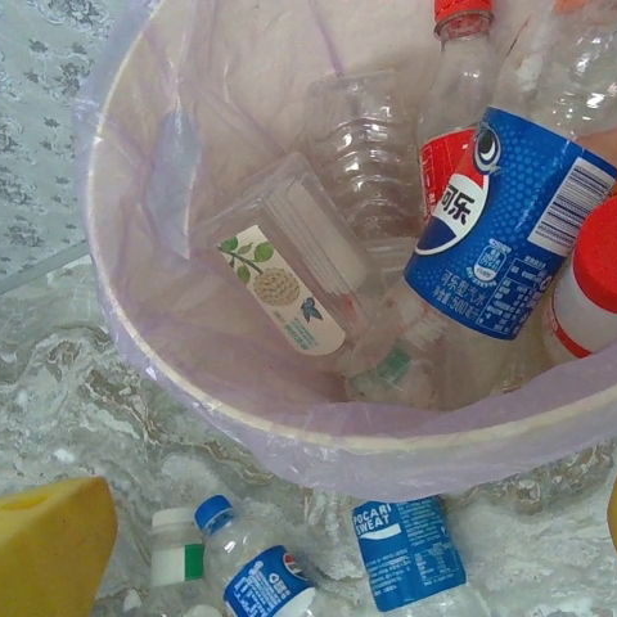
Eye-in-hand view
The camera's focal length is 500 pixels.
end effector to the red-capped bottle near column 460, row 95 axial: 22 cm
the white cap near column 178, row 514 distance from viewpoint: 43 cm
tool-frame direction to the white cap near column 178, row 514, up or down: Down
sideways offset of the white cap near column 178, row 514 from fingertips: Left: 16 cm
